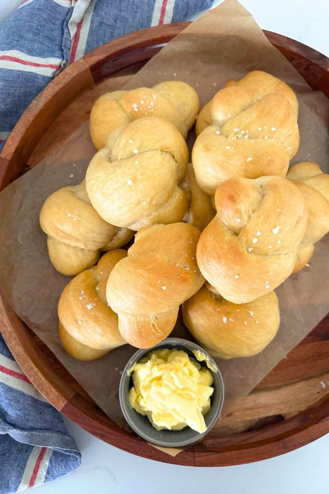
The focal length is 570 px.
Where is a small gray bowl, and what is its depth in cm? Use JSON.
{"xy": [143, 420], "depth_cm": 41.7}
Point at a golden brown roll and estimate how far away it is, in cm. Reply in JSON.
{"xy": [252, 236], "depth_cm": 36.7}
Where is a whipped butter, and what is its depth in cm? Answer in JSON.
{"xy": [171, 390], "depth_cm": 39.5}
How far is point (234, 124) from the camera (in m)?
0.402
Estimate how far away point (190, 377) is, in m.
0.403
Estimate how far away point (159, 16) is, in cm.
50.3
